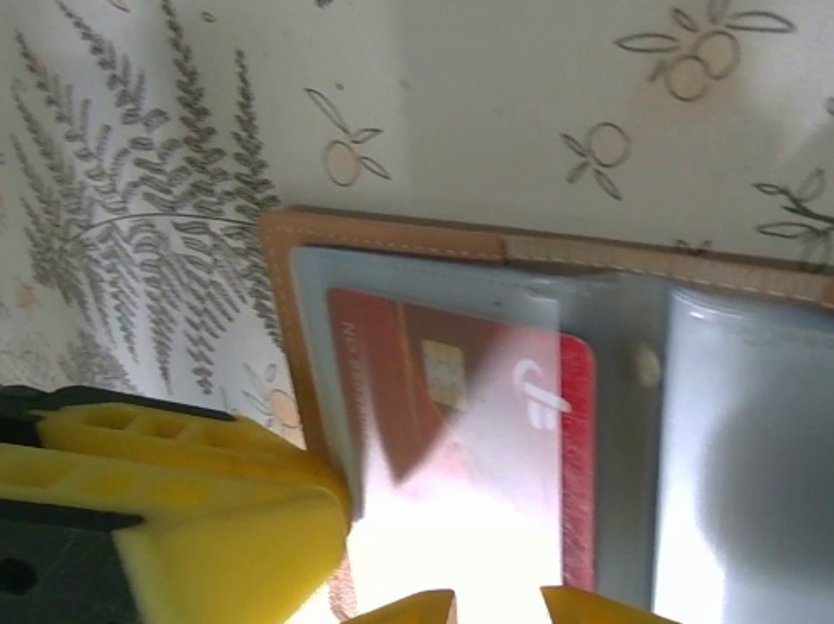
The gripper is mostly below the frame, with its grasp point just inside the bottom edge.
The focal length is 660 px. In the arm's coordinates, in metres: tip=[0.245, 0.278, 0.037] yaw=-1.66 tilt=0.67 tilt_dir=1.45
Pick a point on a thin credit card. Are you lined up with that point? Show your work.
Thin credit card: pixel (469, 410)
Going straight down, the gripper lands at: (573, 546)
Error right in the picture ≈ -0.020 m
Error up in the picture ≈ 0.019 m
Picture right, in the arm's axes = (cos(yaw), sin(yaw)) = (cos(-1.66), sin(-1.66)) = (-0.089, -0.996)
Picture up, in the arm's axes = (-sin(yaw), cos(yaw)) = (0.996, -0.089)
Move = error right * picture right + error up * picture up = -0.020 * (-0.089, -0.996) + 0.019 * (0.996, -0.089) = (0.021, 0.018) m
Goal = tip + move = (0.245, 0.278) + (0.021, 0.018) = (0.266, 0.296) m
Length of the move = sqrt(0.021^2 + 0.018^2) = 0.028 m
Lined up (within 0.02 m)? 0.028 >= 0.02, so no
